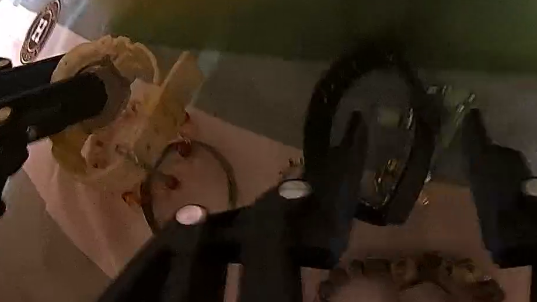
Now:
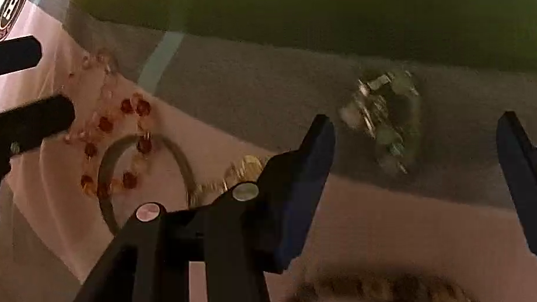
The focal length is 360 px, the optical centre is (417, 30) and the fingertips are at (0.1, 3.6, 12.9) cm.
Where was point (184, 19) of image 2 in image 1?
[219, 38]
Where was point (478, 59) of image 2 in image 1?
[486, 63]
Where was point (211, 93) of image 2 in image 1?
[248, 102]
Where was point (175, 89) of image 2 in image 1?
[214, 100]
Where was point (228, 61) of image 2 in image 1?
[263, 74]
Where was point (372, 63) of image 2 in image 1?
[392, 70]
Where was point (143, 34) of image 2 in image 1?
[179, 53]
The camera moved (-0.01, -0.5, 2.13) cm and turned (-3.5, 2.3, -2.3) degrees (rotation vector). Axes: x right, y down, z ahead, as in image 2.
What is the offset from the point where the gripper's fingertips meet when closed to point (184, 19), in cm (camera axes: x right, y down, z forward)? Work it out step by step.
In image 1: (219, 38)
Lens distortion: too large to triangulate
Depth ≈ 13.8 cm
Right of the camera ≈ -10.5 cm
Down from the camera ≈ -0.5 cm
Offset = (right, down, depth) - fingertips = (-10.5, -0.5, 13.8) - (0.1, 3.6, 12.9) = (-10.6, -4.1, 0.9) cm
Is that point where the fingertips would close? no
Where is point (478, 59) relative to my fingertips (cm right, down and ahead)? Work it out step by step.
In image 1: (486, 63)
Lens distortion: small
With the camera's turn undone = (486, 63) rotated by (3.5, -2.3, 2.3) degrees = (470, 43)
Disparity in y = 43 - 59 = -16 px
Pixels from centre = 43 - 30 = 13 px
Depth = (focal length * move down - pixels from centre * move ahead) / disparity = (360 * (-0.5) - 13 * 2.13) / (-16) = (-180 - 27.69) / (-16) = -207.69 / (-16) = 13.0 cm
Right of the camera = (x - centre x) * depth / focal length = (478 - 417) * 13.0 / 360 = 2.2 cm
Down from the camera = (y - centre y) * depth / focal length = (59 - 30) * 13.0 / 360 = 1.0 cm
Offset = (right, down, depth) - fingertips = (2.2, 1.0, 13.0) - (0.1, 3.6, 12.9) = (2.1, -2.6, 0.1) cm
Is that point where the fingertips would close? no
